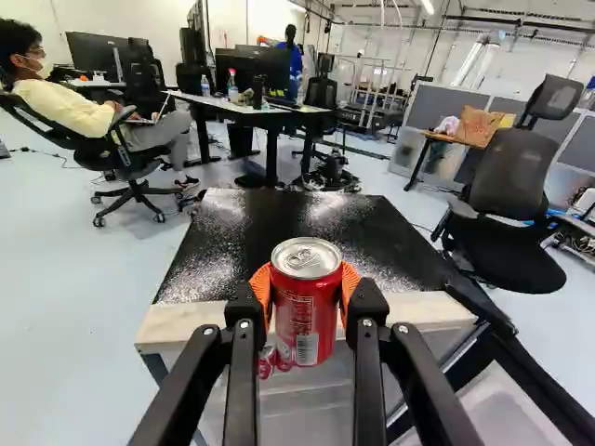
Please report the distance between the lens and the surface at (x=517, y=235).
49.7 inches

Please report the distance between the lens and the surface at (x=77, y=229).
59.9 inches

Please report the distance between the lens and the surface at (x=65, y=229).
59.6 inches

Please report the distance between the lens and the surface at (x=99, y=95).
92.2 inches

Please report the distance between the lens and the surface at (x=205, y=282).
11.7 inches

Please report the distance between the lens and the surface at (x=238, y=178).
100.1 inches

